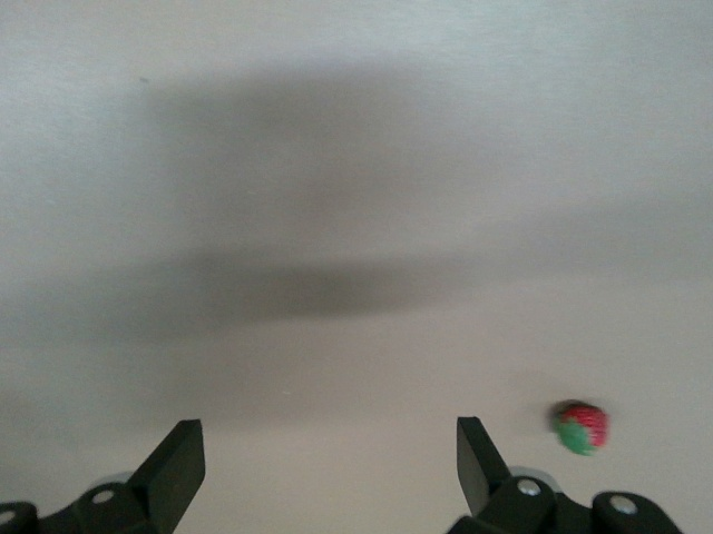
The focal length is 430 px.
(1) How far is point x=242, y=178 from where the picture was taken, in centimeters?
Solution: 24.9 centimeters
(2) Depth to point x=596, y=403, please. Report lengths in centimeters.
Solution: 30.2 centimeters
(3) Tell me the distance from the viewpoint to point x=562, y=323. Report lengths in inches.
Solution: 10.9 inches
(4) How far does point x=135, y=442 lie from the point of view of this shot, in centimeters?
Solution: 34.7 centimeters
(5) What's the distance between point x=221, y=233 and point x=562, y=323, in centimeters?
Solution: 22.3 centimeters
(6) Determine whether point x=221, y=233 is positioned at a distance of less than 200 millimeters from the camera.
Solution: no
